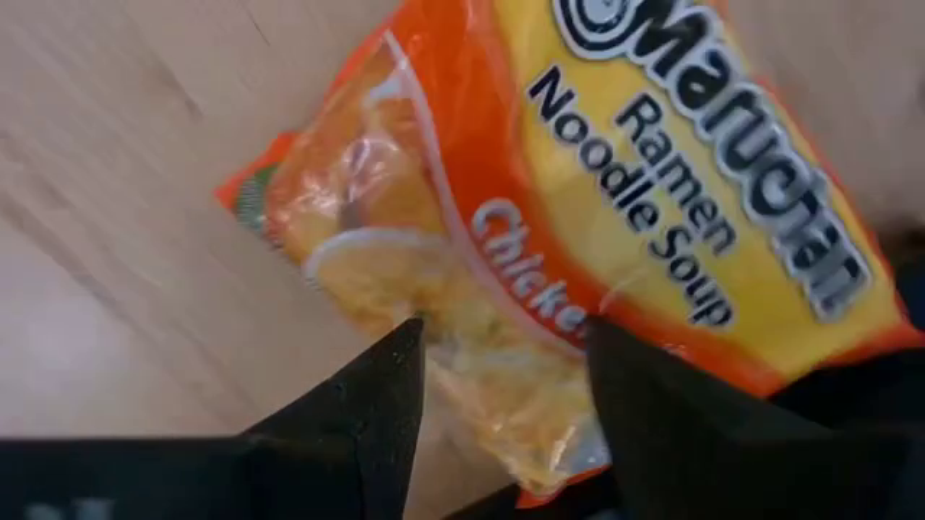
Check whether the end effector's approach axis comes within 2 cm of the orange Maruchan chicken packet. No.
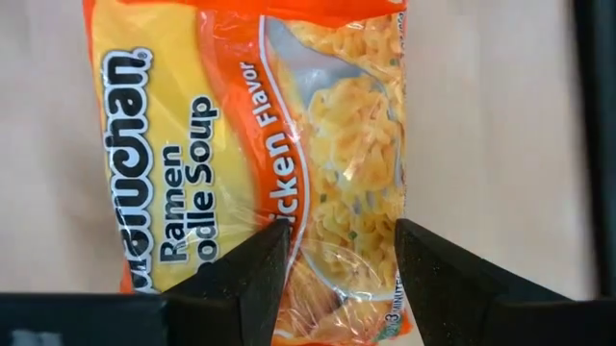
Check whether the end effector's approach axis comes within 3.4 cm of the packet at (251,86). No.
